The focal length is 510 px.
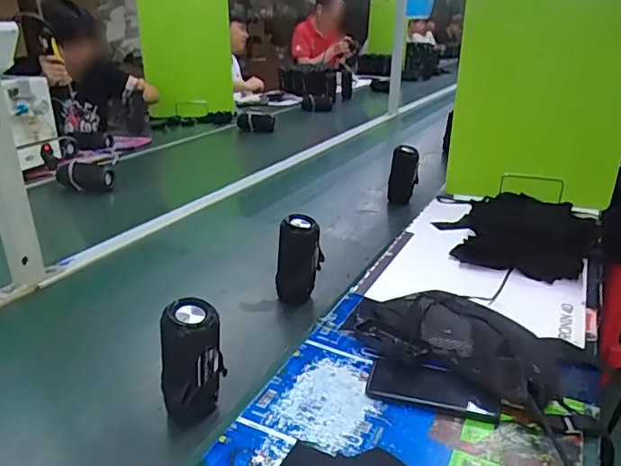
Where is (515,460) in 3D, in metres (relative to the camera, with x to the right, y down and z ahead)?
(0.223, 0.247, 0.554)

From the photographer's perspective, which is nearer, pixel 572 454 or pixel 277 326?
pixel 572 454

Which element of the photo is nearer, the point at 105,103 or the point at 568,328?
the point at 568,328

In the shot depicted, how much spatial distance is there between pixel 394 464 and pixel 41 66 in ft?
4.805

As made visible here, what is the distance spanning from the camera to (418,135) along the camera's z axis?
2.167 metres

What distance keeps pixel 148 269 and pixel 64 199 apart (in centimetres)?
50.6

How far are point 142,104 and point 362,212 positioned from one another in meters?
0.826

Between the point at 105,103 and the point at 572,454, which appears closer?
the point at 572,454

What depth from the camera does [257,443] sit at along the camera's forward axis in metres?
0.572

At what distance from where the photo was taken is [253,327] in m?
0.814

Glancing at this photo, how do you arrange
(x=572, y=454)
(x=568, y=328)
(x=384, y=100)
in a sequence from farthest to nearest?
(x=384, y=100), (x=568, y=328), (x=572, y=454)

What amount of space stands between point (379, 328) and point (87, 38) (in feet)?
4.443

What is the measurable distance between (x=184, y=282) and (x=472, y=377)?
611mm

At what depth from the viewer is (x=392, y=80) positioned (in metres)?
2.398

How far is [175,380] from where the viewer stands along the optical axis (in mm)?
600

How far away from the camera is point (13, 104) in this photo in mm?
1220

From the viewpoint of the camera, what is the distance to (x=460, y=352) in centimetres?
69.8

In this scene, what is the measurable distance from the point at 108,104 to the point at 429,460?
161.1cm

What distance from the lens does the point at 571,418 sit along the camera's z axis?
0.595 metres

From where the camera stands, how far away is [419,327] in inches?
28.62

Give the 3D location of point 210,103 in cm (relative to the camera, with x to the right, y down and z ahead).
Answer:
(-39.9, -51.4, 202.7)

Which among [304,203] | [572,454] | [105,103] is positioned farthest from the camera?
[105,103]

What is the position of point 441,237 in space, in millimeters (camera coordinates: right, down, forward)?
(285, 11, 1110)
